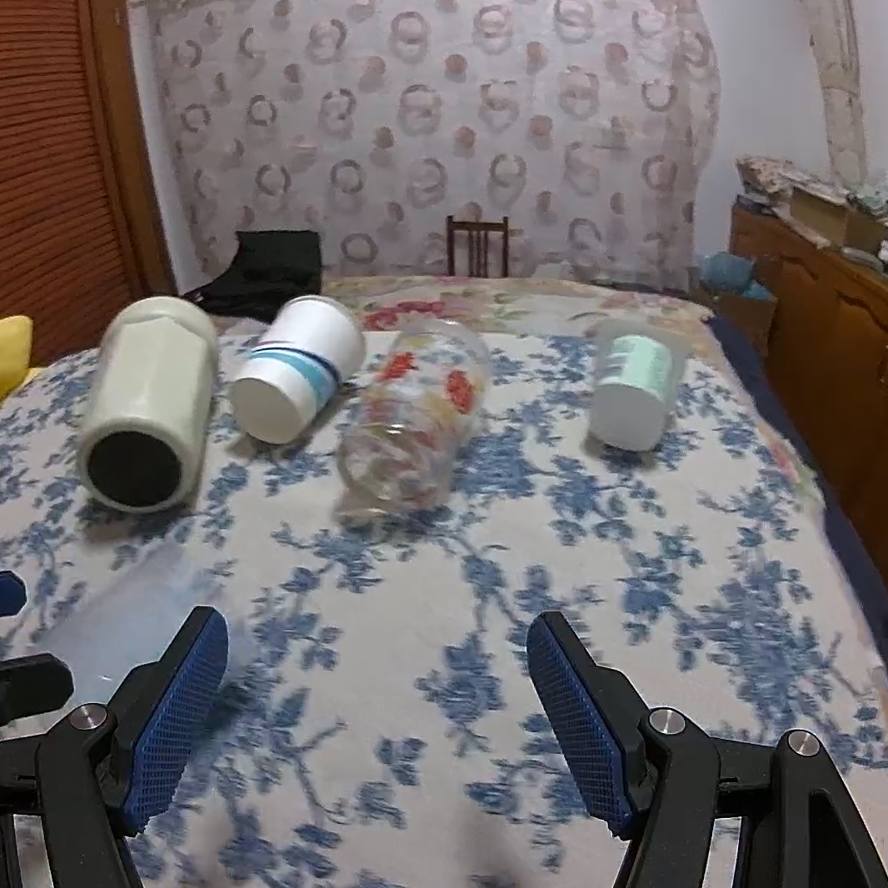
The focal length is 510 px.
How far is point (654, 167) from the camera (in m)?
1.483
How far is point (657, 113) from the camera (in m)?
1.341
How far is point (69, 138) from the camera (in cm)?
86.8
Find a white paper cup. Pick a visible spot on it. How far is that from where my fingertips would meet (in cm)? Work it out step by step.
Where the fingertips would meet: at (381, 622), depth ≈ 12.9 cm
White paper cup: at (314, 343), depth ≈ 30.6 cm
Forward = object depth − fingertip depth = 30.6 − 12.9 = 17.7 cm
Right of the fingertips ≈ -4.0 cm
Down from the fingertips ≈ -12.1 cm
Total distance = √(forward² + right² + down²) = √(17.7² + (-4.0)² + (-12.1)²) = 21.8 cm
